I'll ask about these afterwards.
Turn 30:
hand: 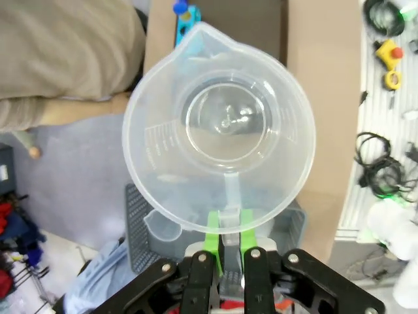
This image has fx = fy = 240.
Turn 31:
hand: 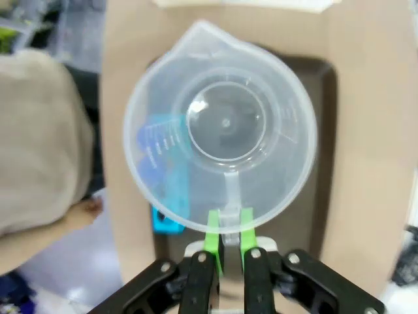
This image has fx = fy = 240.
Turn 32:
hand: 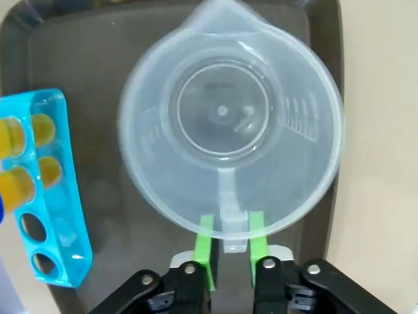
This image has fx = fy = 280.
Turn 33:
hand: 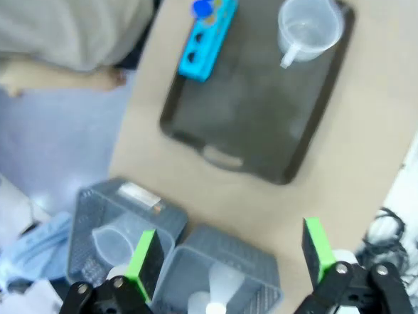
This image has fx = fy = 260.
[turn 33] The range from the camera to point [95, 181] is 169 centimetres.
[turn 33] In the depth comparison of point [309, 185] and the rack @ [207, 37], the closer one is the rack @ [207, 37].
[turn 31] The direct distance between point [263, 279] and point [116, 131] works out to 36 centimetres.
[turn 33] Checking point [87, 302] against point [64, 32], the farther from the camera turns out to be point [64, 32].
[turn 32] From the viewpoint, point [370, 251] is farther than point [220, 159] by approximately 7 centimetres.
